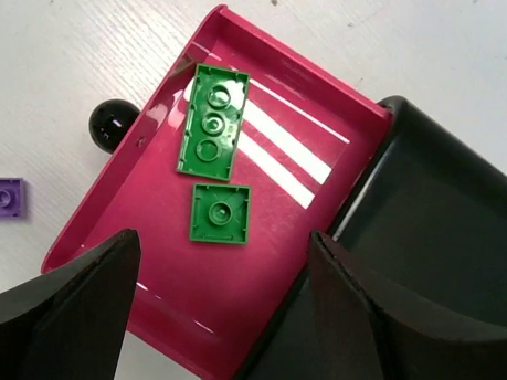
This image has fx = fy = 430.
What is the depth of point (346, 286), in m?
0.097
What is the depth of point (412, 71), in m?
0.407
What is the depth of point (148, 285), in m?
0.247
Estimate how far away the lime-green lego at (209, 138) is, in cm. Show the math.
Real span ≈ 6.1 cm
Endpoints: (202, 176), (224, 70)
Apparent span = √((224 − 202)² + (176 − 70)²) = 108 px
Distance = focal length × real span ÷ apparent span = 430 × 6.1 ÷ 108 = 24.3 cm
